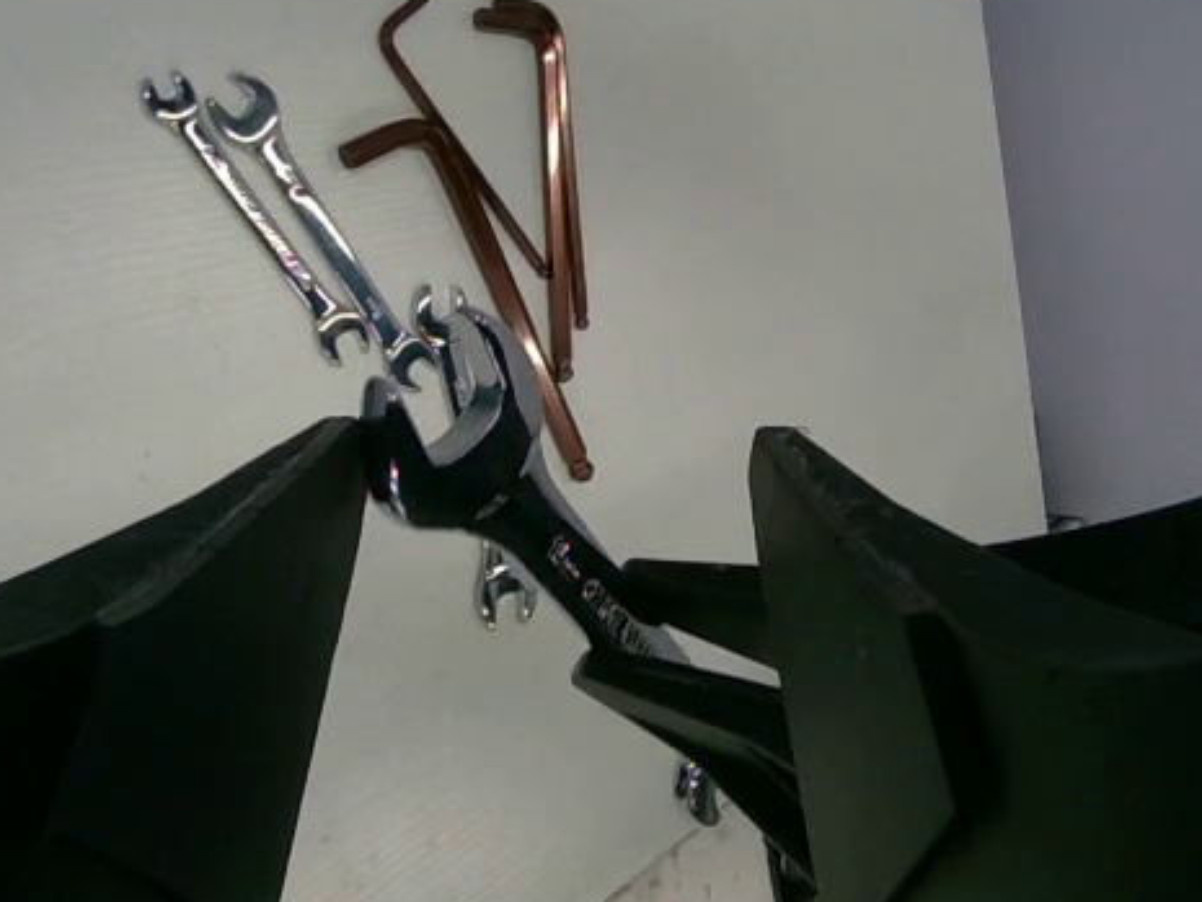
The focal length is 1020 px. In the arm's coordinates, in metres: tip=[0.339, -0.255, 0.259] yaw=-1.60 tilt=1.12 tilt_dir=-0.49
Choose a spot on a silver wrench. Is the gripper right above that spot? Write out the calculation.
Silver wrench: at (179, 112)
Where the gripper would land: (528, 441)
Error right in the picture: about 0.023 m (measured parallel to the ground, though from here the point appears left of the landing spot)
Error up in the picture: about 0.101 m
Picture right, in the arm's axes = (cos(yaw), sin(yaw)) = (cos(-1.60), sin(-1.60)) = (-0.029, -1.000)
Picture up, in the arm's axes = (-sin(yaw), cos(yaw)) = (1.000, -0.029)
Move = error right * picture right + error up * picture up = 0.023 * (-0.029, -1.000) + 0.101 * (1.000, -0.029) = (0.100, -0.026) m
Target = tip + move = (0.339, -0.255) + (0.100, -0.026) = (0.439, -0.281) m
Length of the move = sqrt(0.100^2 + (-0.026)^2) = 0.103 m
Lined up (within 0.02 m)? 0.103 >= 0.02, so no
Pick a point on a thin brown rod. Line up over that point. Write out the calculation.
Thin brown rod: at (420, 133)
Where the gripper would land: (528, 441)
Error right in the picture: about 0.112 m (measured parallel to the ground, though from here the point appears left of the landing spot)
Error up in the picture: about 0.106 m
Picture right, in the arm's axes = (cos(yaw), sin(yaw)) = (cos(-1.60), sin(-1.60)) = (-0.029, -1.000)
Picture up, in the arm's axes = (-sin(yaw), cos(yaw)) = (1.000, -0.029)
Move = error right * picture right + error up * picture up = 0.112 * (-0.029, -1.000) + 0.106 * (1.000, -0.029) = (0.103, -0.115) m
Target = tip + move = (0.339, -0.255) + (0.103, -0.115) = (0.442, -0.370) m
Length of the move = sqrt(0.103^2 + (-0.115)^2) = 0.154 m
Lined up before the move (within 0.02 m)? 0.154 >= 0.02, so no
